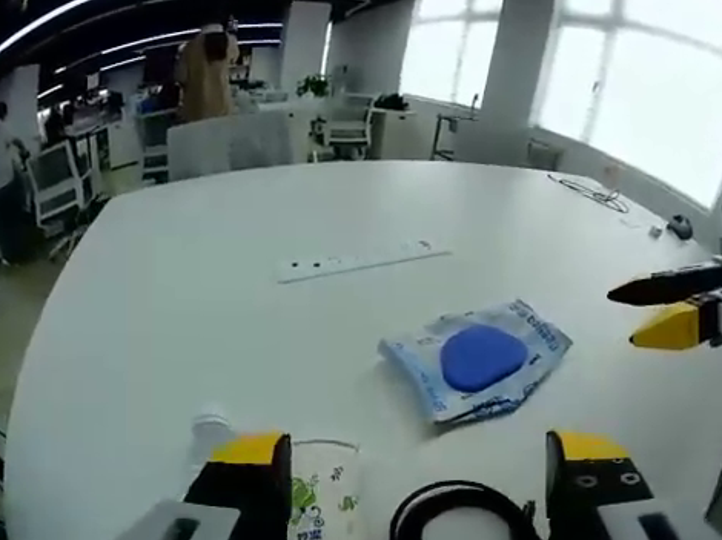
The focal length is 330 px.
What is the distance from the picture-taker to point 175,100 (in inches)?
76.37

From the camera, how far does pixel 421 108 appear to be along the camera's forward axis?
3692mm

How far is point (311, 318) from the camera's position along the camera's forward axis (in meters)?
0.388

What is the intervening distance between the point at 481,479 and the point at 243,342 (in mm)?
282

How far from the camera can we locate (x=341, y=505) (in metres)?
0.160

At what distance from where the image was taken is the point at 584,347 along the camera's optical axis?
0.356 meters

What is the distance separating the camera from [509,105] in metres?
2.532

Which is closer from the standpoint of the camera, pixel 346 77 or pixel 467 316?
pixel 467 316

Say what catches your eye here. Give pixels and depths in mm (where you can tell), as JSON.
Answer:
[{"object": "paper cup", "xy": [311, 494], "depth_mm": 161}, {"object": "coiled black cable", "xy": [467, 525]}]

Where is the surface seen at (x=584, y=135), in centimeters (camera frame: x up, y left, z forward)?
(113.3, -171.0, 196.7)

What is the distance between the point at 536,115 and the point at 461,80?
1.183 m

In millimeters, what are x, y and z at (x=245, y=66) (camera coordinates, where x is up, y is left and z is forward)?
(3679, 2273, 4790)

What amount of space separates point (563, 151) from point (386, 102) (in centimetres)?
194.7

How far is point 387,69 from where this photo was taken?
4327 millimetres

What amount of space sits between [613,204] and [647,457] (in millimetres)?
1341

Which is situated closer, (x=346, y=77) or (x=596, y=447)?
(x=596, y=447)

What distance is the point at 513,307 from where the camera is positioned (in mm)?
388

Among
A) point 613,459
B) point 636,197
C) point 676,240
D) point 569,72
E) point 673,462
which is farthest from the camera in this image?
point 569,72
